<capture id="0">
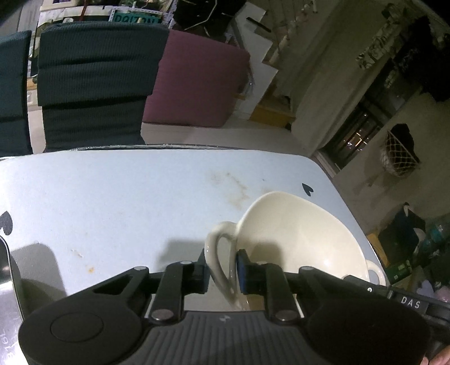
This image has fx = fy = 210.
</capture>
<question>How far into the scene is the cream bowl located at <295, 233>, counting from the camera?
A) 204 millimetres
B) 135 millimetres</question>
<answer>A)</answer>
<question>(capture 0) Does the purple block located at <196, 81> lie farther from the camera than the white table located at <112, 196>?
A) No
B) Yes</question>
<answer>B)</answer>
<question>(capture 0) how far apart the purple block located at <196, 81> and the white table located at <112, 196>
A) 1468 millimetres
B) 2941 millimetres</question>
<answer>A)</answer>
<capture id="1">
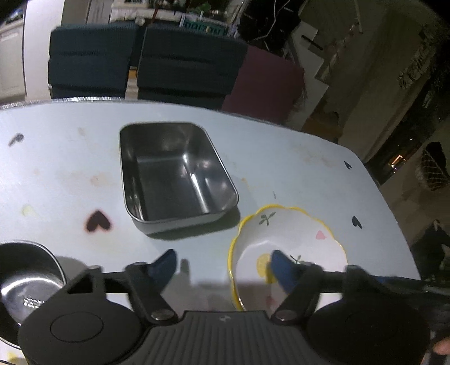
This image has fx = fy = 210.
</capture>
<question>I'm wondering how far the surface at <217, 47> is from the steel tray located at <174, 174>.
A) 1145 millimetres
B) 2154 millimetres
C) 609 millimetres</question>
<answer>C)</answer>
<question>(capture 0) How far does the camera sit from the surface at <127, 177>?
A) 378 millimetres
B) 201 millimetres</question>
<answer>B)</answer>
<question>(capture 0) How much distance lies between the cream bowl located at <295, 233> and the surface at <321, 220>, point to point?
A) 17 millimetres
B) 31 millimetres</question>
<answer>B)</answer>
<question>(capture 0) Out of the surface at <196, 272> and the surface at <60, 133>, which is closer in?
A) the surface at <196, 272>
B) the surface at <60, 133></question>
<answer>A)</answer>
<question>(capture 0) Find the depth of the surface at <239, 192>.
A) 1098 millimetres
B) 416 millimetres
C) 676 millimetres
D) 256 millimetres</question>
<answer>D)</answer>
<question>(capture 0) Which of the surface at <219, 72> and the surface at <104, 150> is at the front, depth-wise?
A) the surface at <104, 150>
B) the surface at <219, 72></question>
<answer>A)</answer>
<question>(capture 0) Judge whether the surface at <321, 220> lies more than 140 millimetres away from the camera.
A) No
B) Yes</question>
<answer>B)</answer>
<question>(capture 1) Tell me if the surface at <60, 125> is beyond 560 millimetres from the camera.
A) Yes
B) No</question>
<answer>B)</answer>
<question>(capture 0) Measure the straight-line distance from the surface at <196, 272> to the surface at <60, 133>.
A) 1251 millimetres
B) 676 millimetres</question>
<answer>B)</answer>
